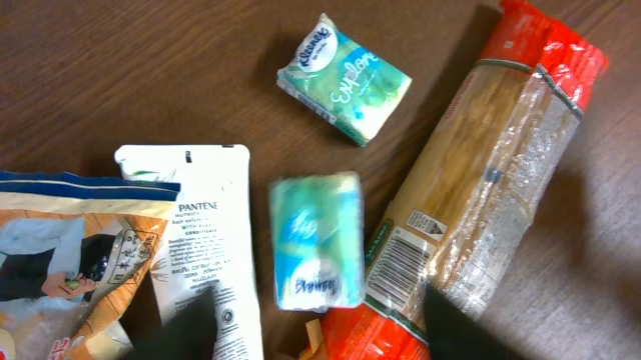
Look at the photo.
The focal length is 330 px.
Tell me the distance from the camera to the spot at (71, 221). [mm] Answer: 153
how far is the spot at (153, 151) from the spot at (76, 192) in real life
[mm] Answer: 43
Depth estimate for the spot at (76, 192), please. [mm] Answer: 164
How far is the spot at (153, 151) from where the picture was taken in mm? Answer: 186
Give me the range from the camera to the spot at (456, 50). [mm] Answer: 251
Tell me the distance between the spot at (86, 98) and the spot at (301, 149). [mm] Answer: 149
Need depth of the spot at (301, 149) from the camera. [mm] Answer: 228
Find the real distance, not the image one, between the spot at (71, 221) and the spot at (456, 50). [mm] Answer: 272
